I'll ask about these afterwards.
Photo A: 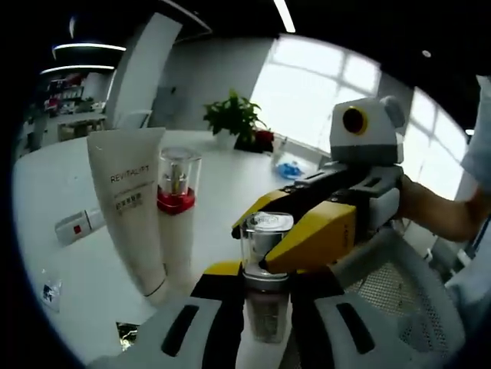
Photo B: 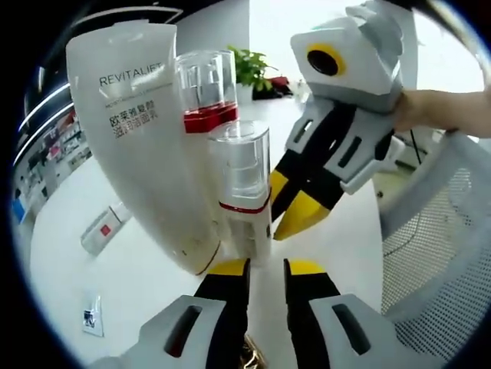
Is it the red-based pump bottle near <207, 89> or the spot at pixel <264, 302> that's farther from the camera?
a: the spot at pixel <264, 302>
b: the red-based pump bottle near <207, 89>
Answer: a
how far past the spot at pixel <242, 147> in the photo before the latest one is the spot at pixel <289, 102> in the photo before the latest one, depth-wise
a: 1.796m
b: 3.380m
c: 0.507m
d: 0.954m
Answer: d
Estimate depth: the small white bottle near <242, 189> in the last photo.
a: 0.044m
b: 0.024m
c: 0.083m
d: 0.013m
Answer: c
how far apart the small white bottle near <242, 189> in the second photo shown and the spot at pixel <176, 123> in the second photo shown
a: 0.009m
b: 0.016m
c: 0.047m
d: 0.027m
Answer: c
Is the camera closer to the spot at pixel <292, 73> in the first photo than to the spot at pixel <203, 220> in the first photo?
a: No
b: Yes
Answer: a
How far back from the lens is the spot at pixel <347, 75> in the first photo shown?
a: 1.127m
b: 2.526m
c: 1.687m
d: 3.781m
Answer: c
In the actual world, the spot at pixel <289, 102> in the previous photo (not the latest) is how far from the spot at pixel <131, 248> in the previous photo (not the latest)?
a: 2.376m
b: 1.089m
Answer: a
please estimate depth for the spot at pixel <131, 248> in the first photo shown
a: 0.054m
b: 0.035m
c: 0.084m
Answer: c
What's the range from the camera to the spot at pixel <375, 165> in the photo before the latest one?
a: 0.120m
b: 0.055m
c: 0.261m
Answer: a
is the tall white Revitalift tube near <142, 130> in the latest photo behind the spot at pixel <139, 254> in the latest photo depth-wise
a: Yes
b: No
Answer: b
